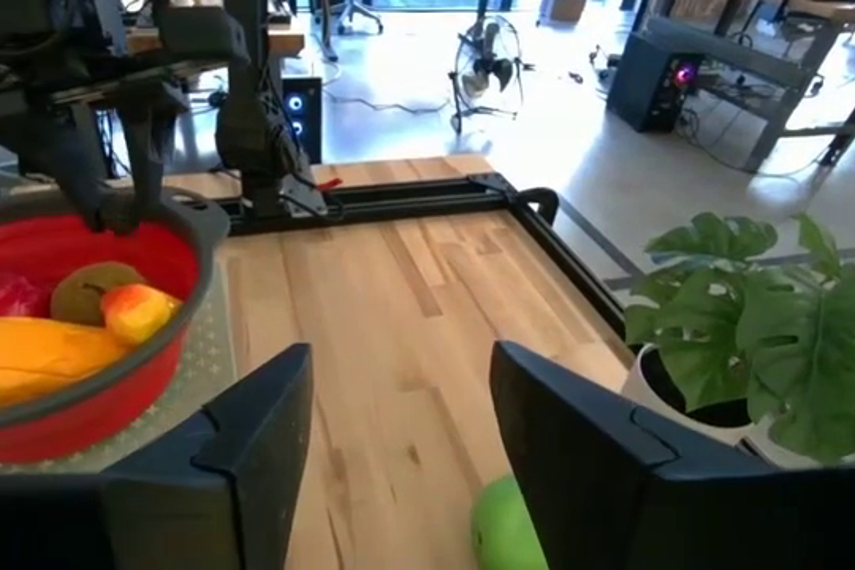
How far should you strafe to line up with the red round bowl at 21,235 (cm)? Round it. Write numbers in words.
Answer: Twenty-four centimetres left.
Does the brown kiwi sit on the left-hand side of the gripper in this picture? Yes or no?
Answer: Yes.
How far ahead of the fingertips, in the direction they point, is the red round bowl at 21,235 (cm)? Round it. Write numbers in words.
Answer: Twenty-four centimetres.
